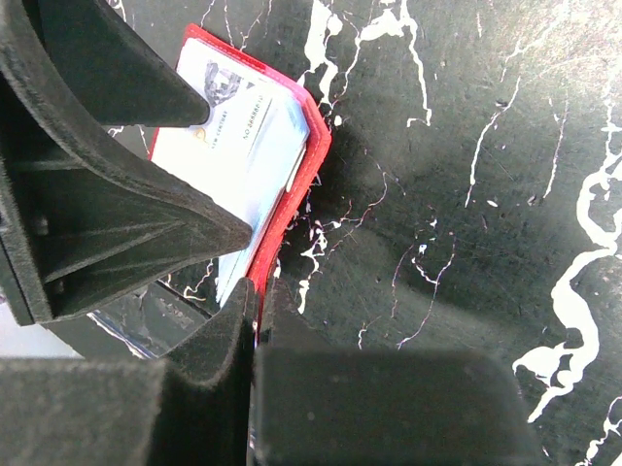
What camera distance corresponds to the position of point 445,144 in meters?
0.19

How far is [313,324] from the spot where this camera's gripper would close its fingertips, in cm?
9.9

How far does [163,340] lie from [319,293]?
14.8 centimetres

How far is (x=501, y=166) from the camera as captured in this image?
0.18m

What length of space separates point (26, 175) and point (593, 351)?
0.694ft

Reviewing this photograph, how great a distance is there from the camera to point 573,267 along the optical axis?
6.83 inches

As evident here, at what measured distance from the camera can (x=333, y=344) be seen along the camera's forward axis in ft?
0.77

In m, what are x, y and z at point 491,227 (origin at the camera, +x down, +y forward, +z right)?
(-0.002, 0.185, 0.077)

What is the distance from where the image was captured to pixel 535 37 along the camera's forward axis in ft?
0.53

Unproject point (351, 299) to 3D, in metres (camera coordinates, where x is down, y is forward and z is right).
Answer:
(0.035, 0.225, 0.021)

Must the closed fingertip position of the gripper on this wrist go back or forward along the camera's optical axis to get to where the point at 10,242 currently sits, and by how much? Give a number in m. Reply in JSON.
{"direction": "back", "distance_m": 0.045}

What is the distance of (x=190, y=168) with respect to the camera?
0.24 metres

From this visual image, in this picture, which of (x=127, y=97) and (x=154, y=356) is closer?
(x=127, y=97)

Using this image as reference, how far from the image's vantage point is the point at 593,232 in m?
0.17

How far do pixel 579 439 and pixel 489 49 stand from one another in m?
0.17

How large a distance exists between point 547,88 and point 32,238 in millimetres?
183

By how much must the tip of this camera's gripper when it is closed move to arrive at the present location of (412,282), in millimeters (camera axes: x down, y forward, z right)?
(5, 58, 66)

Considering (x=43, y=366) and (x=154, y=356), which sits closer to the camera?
(x=43, y=366)

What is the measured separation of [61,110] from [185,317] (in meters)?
0.23

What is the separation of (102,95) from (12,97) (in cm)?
11.0

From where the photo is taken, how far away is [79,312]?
13.7cm

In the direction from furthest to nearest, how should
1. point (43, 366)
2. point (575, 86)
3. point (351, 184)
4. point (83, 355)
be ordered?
point (83, 355), point (351, 184), point (575, 86), point (43, 366)

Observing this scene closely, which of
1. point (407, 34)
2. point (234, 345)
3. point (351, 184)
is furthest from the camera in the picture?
point (351, 184)

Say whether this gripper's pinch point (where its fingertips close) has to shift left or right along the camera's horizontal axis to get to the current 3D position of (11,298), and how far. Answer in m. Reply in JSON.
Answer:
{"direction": "left", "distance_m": 0.071}

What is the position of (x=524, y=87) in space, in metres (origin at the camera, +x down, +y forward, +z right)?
(-0.056, 0.168, 0.082)

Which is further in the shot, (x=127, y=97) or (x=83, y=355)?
(x=83, y=355)

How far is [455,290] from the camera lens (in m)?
0.20
